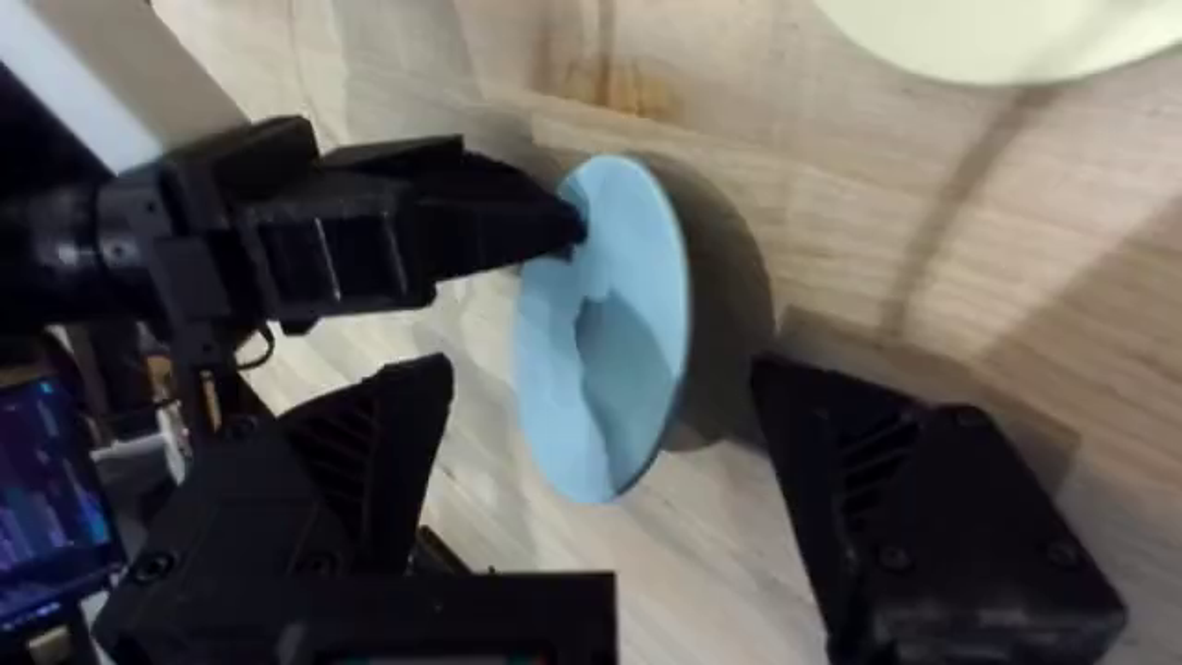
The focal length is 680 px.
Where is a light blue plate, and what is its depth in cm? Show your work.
Pixel: (601, 340)
Endpoints: (592, 502), (613, 155)
Size in pixels = sqrt((613 - 592)^2 + (502 - 155)^2) = 348 px
Physical size ≈ 11.1 cm
Depth = focal length * physical size / size in pixels = 680 * 11.1 / 348 = 21.7 cm
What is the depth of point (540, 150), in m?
0.26
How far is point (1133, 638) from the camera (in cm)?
15.2
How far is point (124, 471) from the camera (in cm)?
185.5
